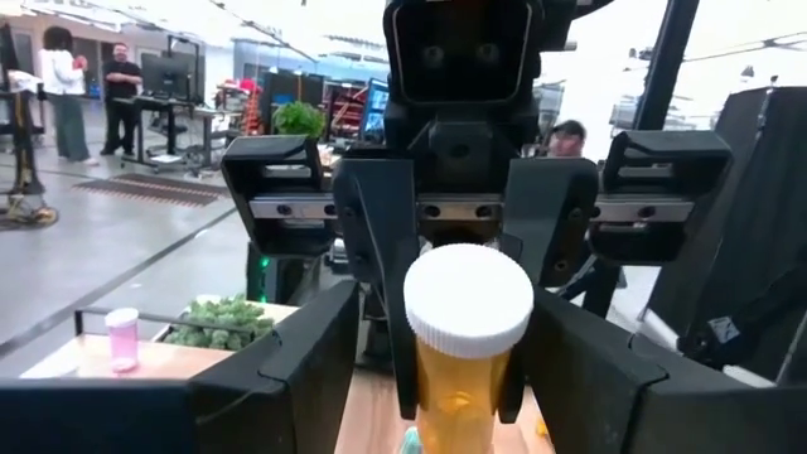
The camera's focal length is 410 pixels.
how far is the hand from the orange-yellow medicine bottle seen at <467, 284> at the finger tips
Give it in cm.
2.5 centimeters.

